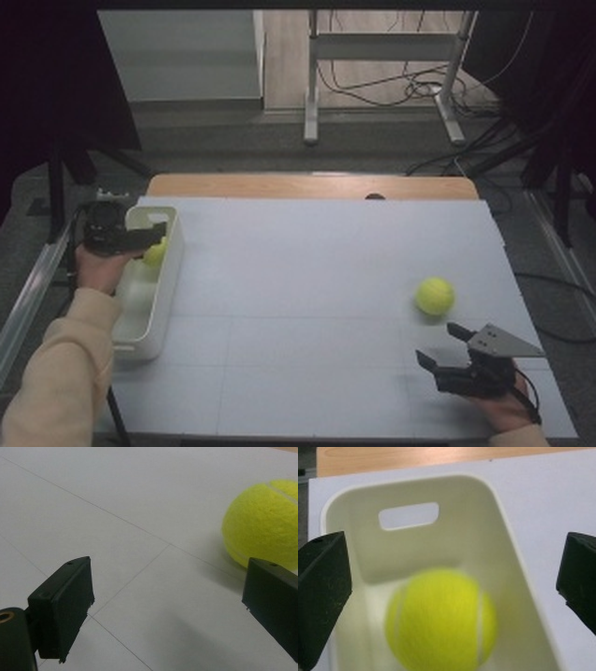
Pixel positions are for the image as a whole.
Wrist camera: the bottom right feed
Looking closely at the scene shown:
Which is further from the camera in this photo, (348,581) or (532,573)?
(532,573)

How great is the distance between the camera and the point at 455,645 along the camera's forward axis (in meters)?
0.149

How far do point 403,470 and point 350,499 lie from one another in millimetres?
154

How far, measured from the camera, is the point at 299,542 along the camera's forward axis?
102.0 cm

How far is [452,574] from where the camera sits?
171mm

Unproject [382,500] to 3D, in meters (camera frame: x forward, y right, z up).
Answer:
(0.171, -0.042, 0.037)

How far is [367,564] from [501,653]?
120 mm

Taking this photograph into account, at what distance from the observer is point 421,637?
0.490 feet

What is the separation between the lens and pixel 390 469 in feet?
0.992

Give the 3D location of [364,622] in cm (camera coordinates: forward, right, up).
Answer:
(19.7, -6.3, -4.9)

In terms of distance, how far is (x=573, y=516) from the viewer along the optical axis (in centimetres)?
28.0

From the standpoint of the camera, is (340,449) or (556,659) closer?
(556,659)

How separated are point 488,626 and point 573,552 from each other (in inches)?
3.10

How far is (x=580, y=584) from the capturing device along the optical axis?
0.301 feet

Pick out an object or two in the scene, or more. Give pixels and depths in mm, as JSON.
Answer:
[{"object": "yellow felt tennis ball", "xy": [442, 624], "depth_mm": 148}]

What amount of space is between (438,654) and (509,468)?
238mm

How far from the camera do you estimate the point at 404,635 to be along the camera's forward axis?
0.154 metres

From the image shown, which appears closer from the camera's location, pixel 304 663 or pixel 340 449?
pixel 304 663
